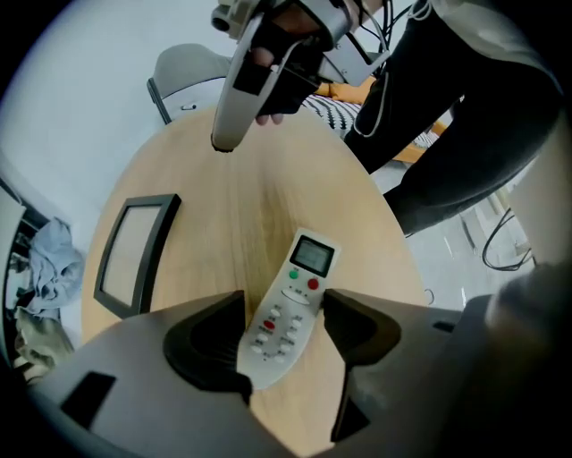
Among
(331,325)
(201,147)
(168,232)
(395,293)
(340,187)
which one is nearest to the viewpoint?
(331,325)

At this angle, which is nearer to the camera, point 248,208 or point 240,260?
point 240,260

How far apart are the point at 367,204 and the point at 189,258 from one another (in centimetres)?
20.9

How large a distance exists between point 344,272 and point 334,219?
0.056 metres

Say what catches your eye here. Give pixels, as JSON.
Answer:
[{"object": "white remote control", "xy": [291, 309]}]

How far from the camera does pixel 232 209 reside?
0.143 metres

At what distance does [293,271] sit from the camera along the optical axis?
10.1 cm

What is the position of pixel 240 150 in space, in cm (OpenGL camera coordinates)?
(-7.2, 12.3, -19.7)

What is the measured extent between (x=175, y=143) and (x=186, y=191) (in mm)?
189

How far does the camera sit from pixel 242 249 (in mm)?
123

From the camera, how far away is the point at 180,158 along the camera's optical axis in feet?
0.629

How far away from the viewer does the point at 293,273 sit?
10.0 cm

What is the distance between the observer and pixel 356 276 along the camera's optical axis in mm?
112

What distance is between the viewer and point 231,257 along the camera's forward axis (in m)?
0.119

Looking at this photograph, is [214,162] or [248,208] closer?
[248,208]

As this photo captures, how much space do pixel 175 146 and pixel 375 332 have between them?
1.268 feet

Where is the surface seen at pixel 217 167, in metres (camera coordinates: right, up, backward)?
(-0.099, 0.086, -0.176)

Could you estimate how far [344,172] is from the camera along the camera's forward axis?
6.97 inches
